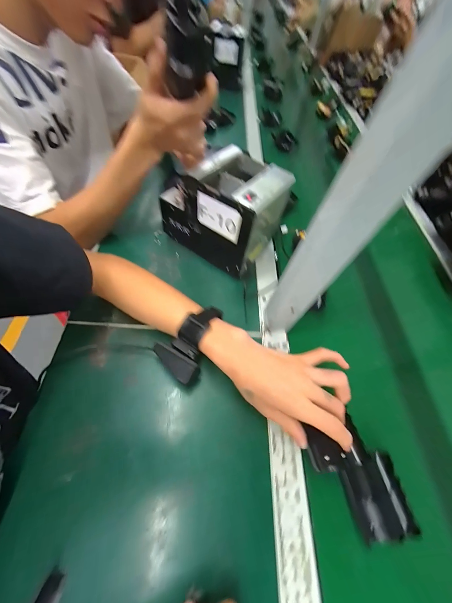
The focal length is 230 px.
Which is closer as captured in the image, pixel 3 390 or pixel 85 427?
pixel 3 390

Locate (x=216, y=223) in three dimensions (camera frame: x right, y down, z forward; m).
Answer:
(-0.015, -0.121, 0.354)

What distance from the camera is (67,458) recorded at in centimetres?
27.1

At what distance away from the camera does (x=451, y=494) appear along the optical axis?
44.3 centimetres

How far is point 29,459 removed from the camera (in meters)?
0.259

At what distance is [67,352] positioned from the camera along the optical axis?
1.009 ft

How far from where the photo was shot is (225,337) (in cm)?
28.8

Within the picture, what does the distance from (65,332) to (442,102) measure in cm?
43.8

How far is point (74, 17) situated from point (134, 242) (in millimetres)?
323

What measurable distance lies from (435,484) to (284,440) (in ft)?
1.406

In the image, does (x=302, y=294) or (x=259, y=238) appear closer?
(x=302, y=294)

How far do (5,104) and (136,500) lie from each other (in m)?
0.573

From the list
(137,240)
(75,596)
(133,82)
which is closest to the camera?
(75,596)

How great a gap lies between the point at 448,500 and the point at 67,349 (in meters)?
0.729

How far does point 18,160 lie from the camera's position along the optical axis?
34.7 centimetres

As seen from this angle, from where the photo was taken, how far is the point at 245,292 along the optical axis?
407 millimetres

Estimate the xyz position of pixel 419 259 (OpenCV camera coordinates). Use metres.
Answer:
(0.490, -0.106, 0.580)

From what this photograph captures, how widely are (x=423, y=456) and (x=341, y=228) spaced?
0.602 metres

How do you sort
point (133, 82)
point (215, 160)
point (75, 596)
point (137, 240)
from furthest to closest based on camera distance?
1. point (133, 82)
2. point (137, 240)
3. point (215, 160)
4. point (75, 596)

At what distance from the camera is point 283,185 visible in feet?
1.097

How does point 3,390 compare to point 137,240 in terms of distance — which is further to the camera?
point 137,240

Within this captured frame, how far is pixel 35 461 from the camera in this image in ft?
0.852

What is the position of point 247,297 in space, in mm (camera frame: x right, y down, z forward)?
(39, -7, 403)
